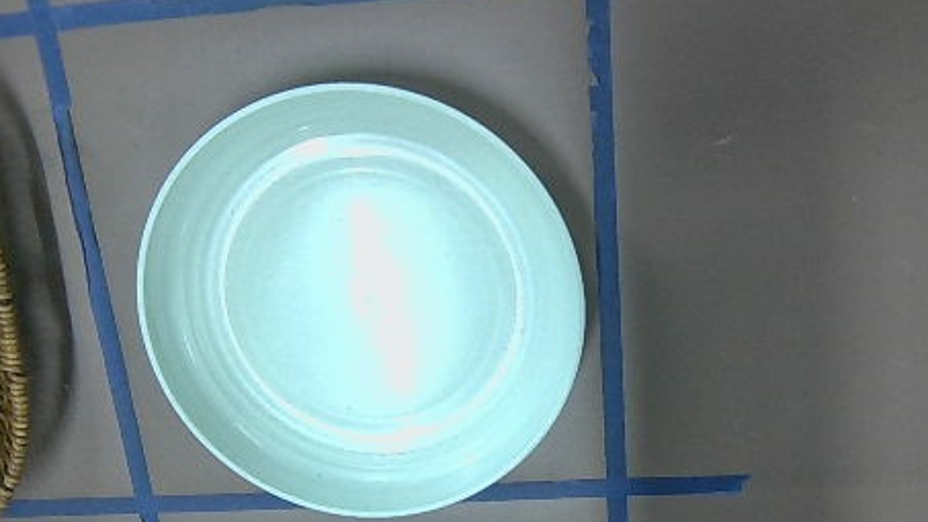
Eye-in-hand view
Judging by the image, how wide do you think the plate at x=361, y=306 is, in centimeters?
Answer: 19.6 cm.
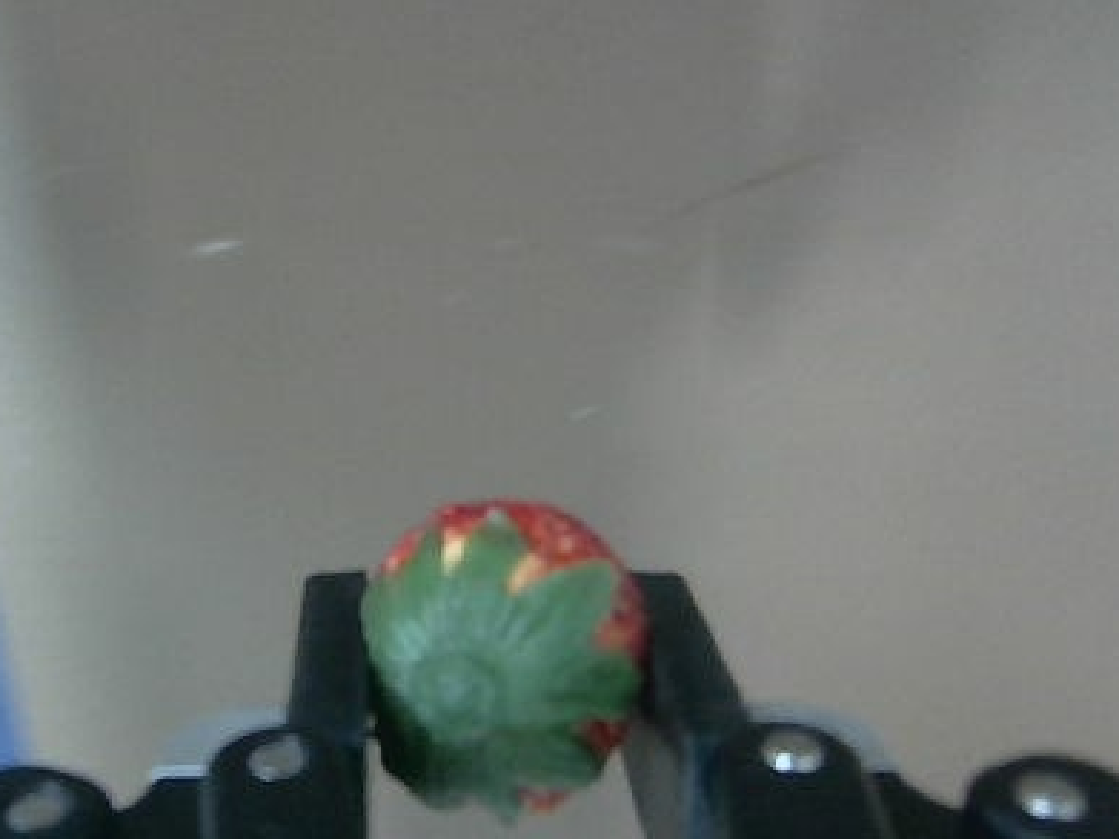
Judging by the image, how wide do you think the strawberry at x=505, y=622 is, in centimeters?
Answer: 2.6 cm.
